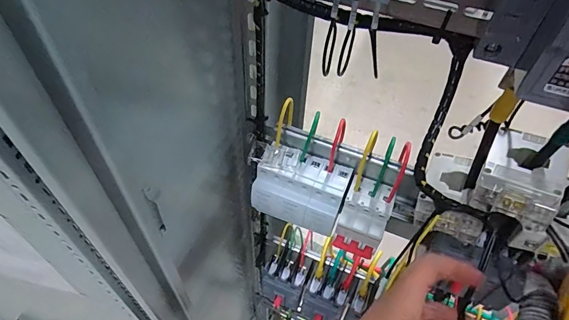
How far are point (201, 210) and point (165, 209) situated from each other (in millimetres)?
103

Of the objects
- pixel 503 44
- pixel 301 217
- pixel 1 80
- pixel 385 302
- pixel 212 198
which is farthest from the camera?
pixel 212 198

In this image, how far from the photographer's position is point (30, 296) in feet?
2.446

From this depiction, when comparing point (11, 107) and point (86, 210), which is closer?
point (11, 107)

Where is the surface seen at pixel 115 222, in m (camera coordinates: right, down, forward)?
(-0.136, 0.050, 0.298)

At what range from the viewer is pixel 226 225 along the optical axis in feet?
1.976

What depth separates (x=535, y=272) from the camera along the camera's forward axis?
0.937 ft

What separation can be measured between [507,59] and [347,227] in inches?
9.61

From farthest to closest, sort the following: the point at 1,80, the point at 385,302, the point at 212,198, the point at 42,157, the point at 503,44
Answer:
the point at 212,198, the point at 385,302, the point at 503,44, the point at 42,157, the point at 1,80

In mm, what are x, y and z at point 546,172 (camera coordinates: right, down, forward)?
(219, 11, 311)

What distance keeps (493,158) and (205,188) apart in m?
0.330

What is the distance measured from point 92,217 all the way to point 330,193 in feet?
0.834

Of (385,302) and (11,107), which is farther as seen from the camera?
(385,302)

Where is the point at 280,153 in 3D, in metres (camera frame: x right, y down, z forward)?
(-0.005, -0.008, 0.459)

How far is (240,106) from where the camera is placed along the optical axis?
0.487m

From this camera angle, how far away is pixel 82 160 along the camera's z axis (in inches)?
9.48

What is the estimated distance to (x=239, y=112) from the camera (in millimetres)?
491

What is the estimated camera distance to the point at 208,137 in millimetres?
457

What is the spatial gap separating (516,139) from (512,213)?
7.0cm

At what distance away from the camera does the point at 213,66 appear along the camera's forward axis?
1.376 ft

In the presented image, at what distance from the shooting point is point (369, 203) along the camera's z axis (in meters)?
0.436

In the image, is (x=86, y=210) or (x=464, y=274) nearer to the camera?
(x=86, y=210)

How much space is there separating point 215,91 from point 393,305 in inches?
11.73
